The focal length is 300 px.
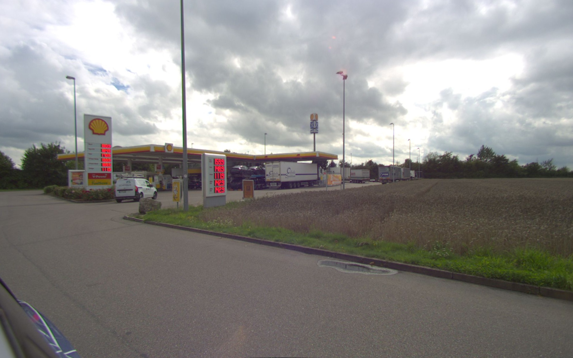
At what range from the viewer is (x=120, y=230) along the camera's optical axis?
9.06 meters

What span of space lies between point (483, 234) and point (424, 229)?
3.29 ft

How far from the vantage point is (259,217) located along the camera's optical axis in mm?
9594

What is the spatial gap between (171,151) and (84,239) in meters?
32.1

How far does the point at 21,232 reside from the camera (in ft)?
28.8

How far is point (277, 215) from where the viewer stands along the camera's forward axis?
32.7 ft

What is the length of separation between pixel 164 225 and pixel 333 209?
5.84 m

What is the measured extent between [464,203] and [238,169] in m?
34.3

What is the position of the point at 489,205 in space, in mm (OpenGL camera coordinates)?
(6419, -845, -9197)

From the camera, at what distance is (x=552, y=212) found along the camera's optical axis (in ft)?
22.6

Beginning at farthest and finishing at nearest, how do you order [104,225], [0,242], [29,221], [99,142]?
[99,142]
[29,221]
[104,225]
[0,242]

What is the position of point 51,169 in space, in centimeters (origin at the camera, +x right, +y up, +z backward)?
(-4896, 182, -6324)

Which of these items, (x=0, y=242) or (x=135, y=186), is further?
(x=135, y=186)

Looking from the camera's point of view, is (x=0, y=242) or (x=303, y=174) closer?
(x=0, y=242)

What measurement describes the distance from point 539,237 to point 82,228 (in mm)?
11827

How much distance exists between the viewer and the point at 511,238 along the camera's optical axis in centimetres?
535

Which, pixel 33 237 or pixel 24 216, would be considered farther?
pixel 24 216

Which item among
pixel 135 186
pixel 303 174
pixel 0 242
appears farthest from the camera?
pixel 303 174

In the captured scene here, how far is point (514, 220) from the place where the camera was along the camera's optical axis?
627 cm

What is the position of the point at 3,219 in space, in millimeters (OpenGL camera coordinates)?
(-11579, -1675, -12381)

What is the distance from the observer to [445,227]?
20.0ft

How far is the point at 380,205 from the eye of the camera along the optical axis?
33.3ft

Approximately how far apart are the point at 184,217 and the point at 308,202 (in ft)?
16.4
